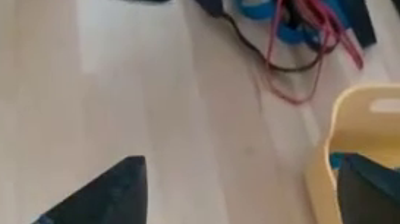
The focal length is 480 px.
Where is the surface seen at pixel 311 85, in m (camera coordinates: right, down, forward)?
(0.098, -0.023, 0.419)

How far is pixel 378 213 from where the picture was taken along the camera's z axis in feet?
0.282

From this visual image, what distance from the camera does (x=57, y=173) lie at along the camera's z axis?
0.317 metres

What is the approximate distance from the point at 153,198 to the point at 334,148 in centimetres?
14.2

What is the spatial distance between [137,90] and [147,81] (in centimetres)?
1.3

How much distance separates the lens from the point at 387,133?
371 mm

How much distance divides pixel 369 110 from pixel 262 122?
8.3 centimetres

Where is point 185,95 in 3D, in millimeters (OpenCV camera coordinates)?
(-12, -13, 379)

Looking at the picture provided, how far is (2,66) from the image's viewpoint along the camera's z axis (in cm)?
35.0

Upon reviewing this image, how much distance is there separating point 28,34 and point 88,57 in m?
0.051

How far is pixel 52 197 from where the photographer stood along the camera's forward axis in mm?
308

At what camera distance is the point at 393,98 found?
0.340m

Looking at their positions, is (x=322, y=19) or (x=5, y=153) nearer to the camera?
(x=5, y=153)

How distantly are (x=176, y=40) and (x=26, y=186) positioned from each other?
6.92 inches

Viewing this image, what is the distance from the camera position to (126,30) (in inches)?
15.76

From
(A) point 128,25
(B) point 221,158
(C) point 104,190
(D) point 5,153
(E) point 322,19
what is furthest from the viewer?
(E) point 322,19

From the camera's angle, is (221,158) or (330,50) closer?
(221,158)

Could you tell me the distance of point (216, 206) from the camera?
33.3 centimetres

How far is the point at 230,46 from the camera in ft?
1.379

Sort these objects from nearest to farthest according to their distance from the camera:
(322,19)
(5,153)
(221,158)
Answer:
1. (5,153)
2. (221,158)
3. (322,19)

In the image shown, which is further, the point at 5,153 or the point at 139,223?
the point at 5,153

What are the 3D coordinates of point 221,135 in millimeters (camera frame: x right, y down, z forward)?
(17, 18, 368)

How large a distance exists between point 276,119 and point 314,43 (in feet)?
0.296
